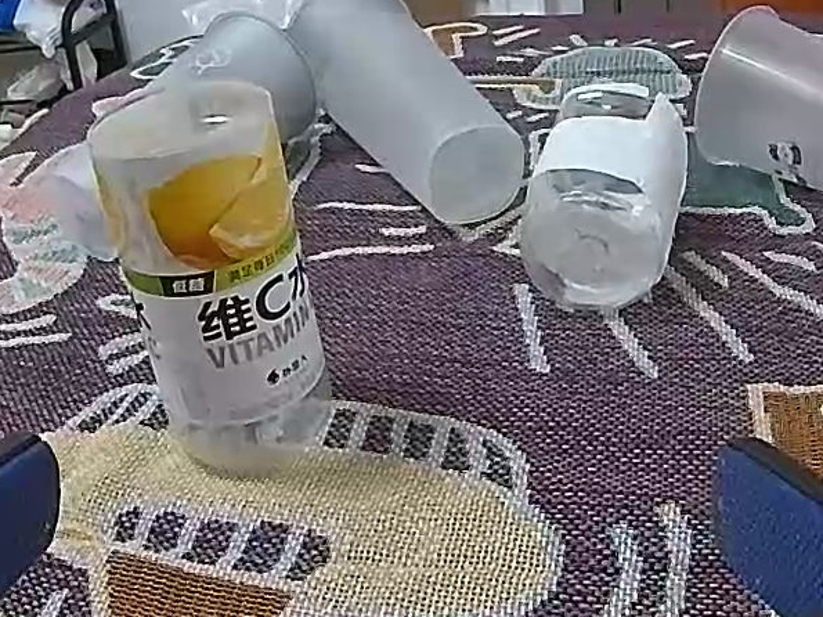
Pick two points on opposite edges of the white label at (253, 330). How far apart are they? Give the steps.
Actual size: about 5.4 cm
Edge pixels: (153, 353), (314, 317)
Size in pixels = sqrt((314 - 153)^2 + (353 - 317)^2) = 165 px
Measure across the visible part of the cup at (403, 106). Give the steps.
Actual size: about 6.2 cm
Edge pixels: (361, 144), (452, 63)
Size in pixels = sqrt((452 - 361)^2 + (144 - 63)^2) = 122 px
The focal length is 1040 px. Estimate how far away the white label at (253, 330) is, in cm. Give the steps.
Distance = focal length * actual size / size in pixels = 1040 * 5.4 / 165 = 34.0 cm
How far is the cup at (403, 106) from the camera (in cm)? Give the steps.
Distance = focal length * actual size / size in pixels = 1040 * 6.2 / 122 = 52.9 cm
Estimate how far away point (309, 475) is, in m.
0.341
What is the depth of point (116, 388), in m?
0.401
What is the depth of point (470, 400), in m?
0.367
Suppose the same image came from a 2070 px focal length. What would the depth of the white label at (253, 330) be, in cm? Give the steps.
Distance = focal length * actual size / size in pixels = 2070 * 5.4 / 165 = 67.7 cm
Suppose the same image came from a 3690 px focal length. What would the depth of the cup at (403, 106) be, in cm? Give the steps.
Distance = focal length * actual size / size in pixels = 3690 * 6.2 / 122 = 187.5 cm
